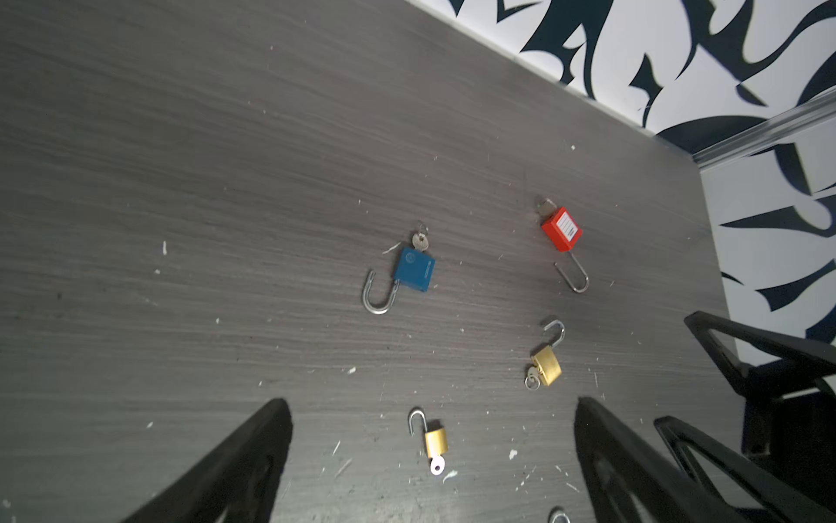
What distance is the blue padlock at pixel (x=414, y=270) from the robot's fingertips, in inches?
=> 8.3 in.
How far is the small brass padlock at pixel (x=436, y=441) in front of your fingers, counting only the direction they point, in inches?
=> 4.3 in.
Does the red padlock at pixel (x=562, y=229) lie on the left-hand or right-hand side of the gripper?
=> Right.
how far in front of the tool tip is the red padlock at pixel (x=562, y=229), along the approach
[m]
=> 0.302 m.
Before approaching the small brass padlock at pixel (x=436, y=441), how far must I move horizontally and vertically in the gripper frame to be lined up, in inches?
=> Right: 0.3 in and down: 7.3 in.
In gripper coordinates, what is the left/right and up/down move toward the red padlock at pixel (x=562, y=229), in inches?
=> Right: 7.3 in and down: 2.6 in.
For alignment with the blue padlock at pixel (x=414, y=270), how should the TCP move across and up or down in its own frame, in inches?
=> Left: 0.5 in and down: 2.6 in.
